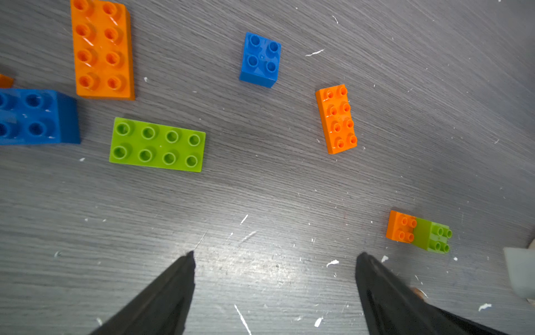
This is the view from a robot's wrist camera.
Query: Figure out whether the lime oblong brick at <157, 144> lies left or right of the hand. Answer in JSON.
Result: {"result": "left"}
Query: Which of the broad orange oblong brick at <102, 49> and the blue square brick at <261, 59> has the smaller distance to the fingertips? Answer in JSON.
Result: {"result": "blue square brick"}
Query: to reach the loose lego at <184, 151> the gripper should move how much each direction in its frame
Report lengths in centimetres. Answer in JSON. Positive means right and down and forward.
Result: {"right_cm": -7.0, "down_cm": -2.7, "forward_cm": 7.6}
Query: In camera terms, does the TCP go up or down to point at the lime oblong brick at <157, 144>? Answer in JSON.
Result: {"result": "up"}
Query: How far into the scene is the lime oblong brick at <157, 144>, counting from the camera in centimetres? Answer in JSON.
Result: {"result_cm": 14.4}
